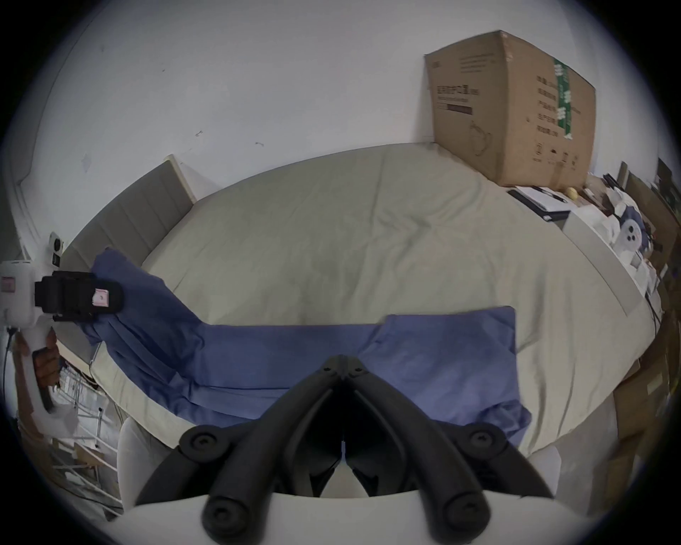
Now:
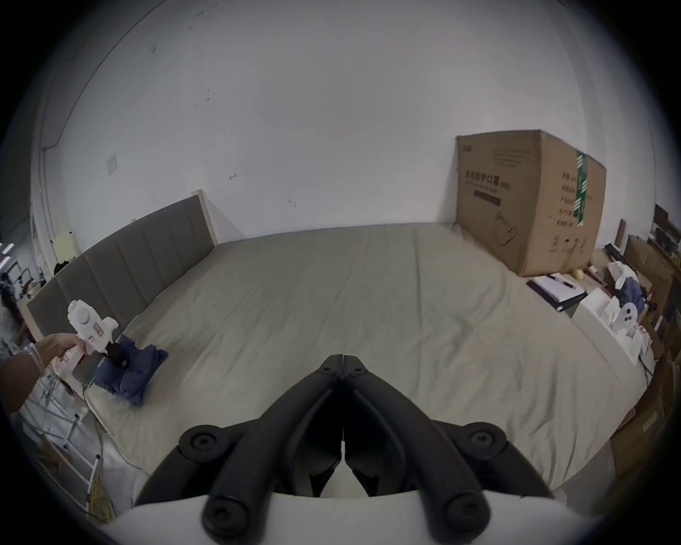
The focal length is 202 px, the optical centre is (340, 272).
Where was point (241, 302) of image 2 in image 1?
[208, 240]
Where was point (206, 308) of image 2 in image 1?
[181, 254]
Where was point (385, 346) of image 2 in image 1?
[328, 250]
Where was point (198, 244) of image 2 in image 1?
[176, 205]
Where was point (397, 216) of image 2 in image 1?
[369, 140]
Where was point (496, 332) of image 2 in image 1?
[462, 232]
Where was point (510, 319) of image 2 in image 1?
[483, 221]
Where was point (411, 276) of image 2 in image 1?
[370, 187]
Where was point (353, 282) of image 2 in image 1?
[310, 200]
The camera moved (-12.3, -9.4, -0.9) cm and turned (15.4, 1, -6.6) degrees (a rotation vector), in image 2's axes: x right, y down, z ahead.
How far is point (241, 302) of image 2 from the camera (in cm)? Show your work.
In image 1: (208, 240)
Lens distortion: too large to triangulate
Depth ~ 58.0 cm
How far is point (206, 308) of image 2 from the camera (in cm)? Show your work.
In image 1: (181, 254)
Lens distortion: too large to triangulate
Depth ~ 56.7 cm
